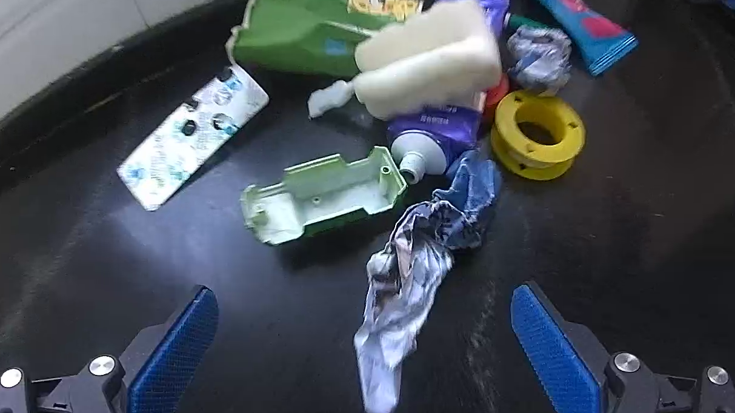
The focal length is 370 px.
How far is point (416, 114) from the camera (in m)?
0.197
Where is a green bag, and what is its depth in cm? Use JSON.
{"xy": [299, 27], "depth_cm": 22.8}
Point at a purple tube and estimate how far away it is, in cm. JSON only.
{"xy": [432, 136], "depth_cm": 18.8}
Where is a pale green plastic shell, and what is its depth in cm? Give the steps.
Position in the image: (323, 197)
Opposite edges: (243, 218), (399, 170)
Apparent size = √((399 - 243)² + (218 - 170)²) = 163 px
Real size ≈ 8.1 cm
Depth = focal length · real size / apparent size = 370 · 8.1 / 163 = 18.4 cm
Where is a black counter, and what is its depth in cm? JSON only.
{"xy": [663, 215], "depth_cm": 17.7}
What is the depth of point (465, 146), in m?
0.187
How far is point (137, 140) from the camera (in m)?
0.247
